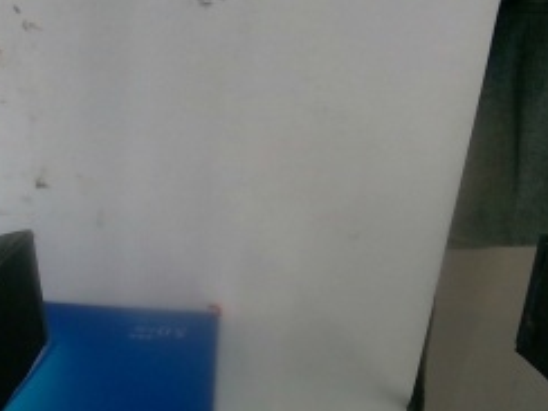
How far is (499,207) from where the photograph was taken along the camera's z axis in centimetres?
48.5

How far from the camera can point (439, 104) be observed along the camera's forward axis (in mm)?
298

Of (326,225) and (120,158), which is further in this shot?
(326,225)

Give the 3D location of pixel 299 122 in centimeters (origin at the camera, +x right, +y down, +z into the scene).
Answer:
(1.4, -4.9, 29.3)

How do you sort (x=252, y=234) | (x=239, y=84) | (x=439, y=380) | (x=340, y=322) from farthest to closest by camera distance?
(x=439, y=380)
(x=340, y=322)
(x=252, y=234)
(x=239, y=84)

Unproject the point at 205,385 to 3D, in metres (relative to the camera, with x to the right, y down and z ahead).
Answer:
(-0.035, 0.093, 0.245)

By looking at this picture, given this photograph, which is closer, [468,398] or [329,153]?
[329,153]

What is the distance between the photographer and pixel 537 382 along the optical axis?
3.718ft

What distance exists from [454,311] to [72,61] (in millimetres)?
973

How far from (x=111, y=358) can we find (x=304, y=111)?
0.584 ft

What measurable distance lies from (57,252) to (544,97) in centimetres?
40.6

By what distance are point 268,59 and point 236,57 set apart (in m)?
0.018

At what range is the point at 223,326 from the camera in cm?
32.5

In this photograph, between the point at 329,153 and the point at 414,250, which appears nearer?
the point at 329,153

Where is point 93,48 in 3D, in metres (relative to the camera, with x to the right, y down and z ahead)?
(-0.102, -0.089, 0.271)

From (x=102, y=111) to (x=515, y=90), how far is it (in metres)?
0.354

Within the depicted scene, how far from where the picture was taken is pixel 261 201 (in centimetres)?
30.3

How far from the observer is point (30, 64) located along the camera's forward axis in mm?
270

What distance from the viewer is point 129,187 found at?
29.4 centimetres

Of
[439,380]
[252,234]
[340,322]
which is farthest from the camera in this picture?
[439,380]

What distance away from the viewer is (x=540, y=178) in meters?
0.459

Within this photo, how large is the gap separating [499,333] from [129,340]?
100.9 centimetres

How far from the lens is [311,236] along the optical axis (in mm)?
312
